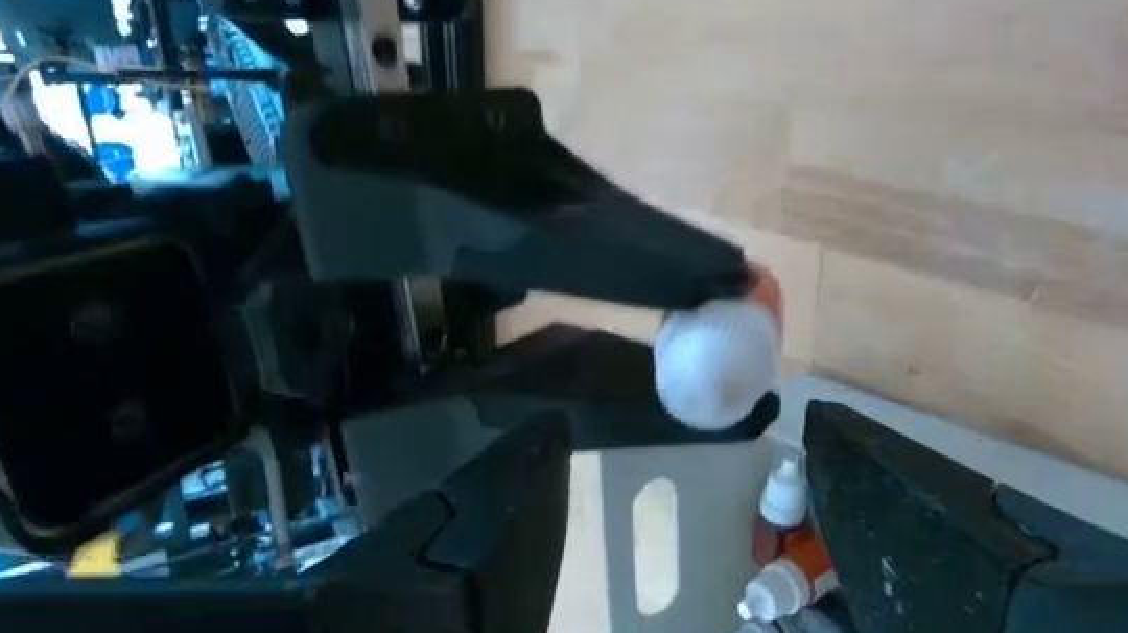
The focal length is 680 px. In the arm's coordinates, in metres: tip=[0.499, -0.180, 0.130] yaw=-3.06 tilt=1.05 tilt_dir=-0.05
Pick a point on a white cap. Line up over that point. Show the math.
White cap: pixel (719, 339)
Where the gripper would land: (681, 421)
Gap right in the picture ≈ 0.017 m
Gap up in the picture ≈ 0.019 m
Picture right, in the arm's axes = (cos(yaw), sin(yaw)) = (cos(-3.06), sin(-3.06)) = (-0.997, -0.082)
Picture up, in the arm's axes = (-sin(yaw), cos(yaw)) = (0.082, -0.997)
Move = gap right × picture right + gap up × picture up = 0.017 × (-0.997, -0.082) + 0.019 × (0.082, -0.997) = (-0.015, -0.020) m
New position = tip + move = (0.499, -0.180) + (-0.015, -0.020) = (0.484, -0.200) m
Length of the move = √((-0.015)² + (-0.020)²) = 0.025 m
Lined up to begin with (within 0.02 m)? 0.025 ≥ 0.02, so no
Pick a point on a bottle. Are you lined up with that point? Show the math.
Bottle: pixel (784, 523)
Where the gripper would land: (681, 421)
Gap right in the picture ≈ -0.079 m, after correcting for the viewing angle (in raw pixels, the point is right of the landing spot)
Gap up in the picture ≈ -0.091 m
Picture right, in the arm's axes = (cos(yaw), sin(yaw)) = (cos(-3.06), sin(-3.06)) = (-0.997, -0.082)
Picture up, in the arm's axes = (-sin(yaw), cos(yaw)) = (0.082, -0.997)
Move = gap right × picture right + gap up × picture up = -0.079 × (-0.997, -0.082) + (-0.091) × (0.082, -0.997) = (0.071, 0.097) m
New position = tip + move = (0.499, -0.180) + (0.071, 0.097) = (0.570, -0.083) m
Length of the move = √(0.071² + 0.097²) = 0.120 m
Lined up (within 0.02 m)? 0.120 ≥ 0.02, so no
